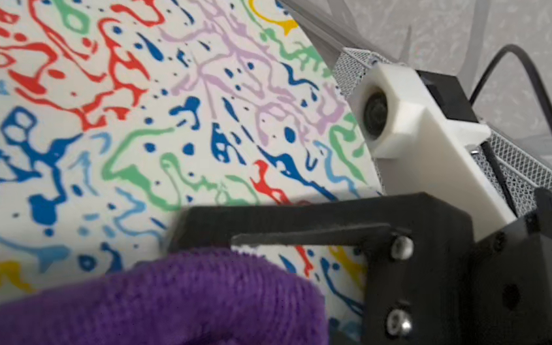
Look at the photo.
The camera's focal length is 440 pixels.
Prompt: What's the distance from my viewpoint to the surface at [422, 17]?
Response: 22.9 in.

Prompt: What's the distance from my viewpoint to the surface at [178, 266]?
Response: 3.3 in.

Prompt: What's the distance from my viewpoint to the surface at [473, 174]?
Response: 6.3 in.

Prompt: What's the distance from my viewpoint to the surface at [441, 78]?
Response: 7.8 in.

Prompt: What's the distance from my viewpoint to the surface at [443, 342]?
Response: 4.4 in.

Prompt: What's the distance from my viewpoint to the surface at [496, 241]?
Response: 5.2 in.

